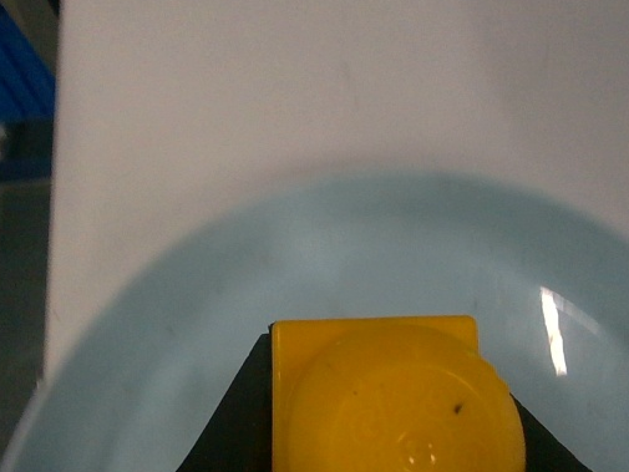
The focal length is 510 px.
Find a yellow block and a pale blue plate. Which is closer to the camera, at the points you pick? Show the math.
Yellow block: at (400, 430), depth ≈ 6.3 cm
Pale blue plate: at (588, 324), depth ≈ 13.7 cm
Depths: 6.3 < 13.7
Closer: yellow block
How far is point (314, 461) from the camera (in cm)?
6.2
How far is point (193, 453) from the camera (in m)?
0.066
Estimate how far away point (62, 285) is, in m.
0.149
